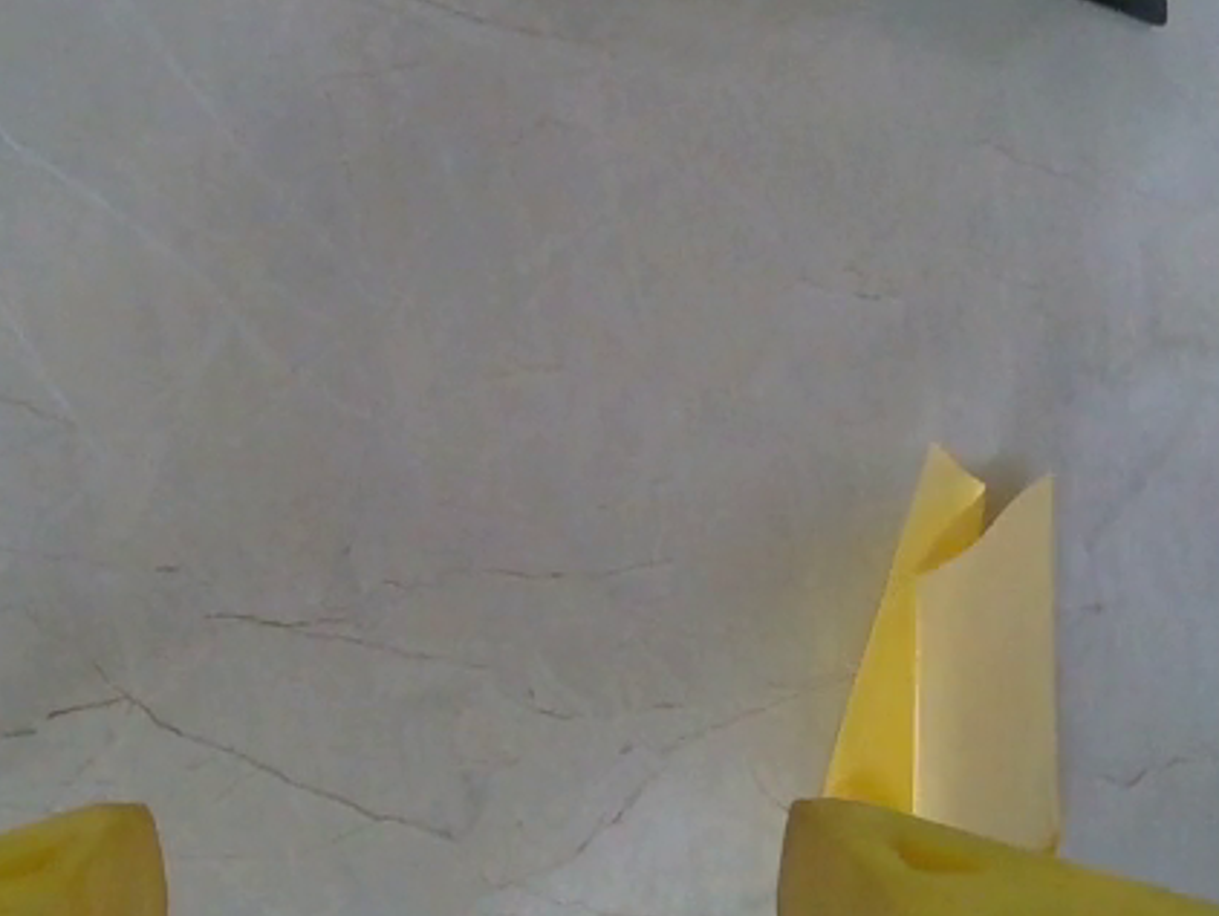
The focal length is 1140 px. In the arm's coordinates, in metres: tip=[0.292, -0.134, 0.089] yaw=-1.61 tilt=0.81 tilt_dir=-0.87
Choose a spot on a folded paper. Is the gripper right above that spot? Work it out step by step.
Folded paper: pixel (974, 663)
Going straight down, the gripper lands at: (138, 729)
Error right in the picture ≈ 0.200 m
Error up in the picture ≈ -0.010 m, ignoring height (the point only appears above the landing spot because of the viewpoint)
Picture right, in the arm's axes = (cos(yaw), sin(yaw)) = (cos(-1.61), sin(-1.61)) = (-0.039, -0.999)
Picture up, in the arm's axes = (-sin(yaw), cos(yaw)) = (0.999, -0.039)
Move = error right · picture right + error up · picture up = 0.200 · (-0.039, -0.999) + (-0.010) · (0.999, -0.039) = (-0.018, -0.199) m
New position = tip + move = (0.292, -0.134) + (-0.018, -0.199) = (0.274, -0.333) m
Distance to move = √((-0.018)² + (-0.199)²) = 0.200 m
Lined up (within 0.02 m)? 0.200 ≥ 0.02, so no
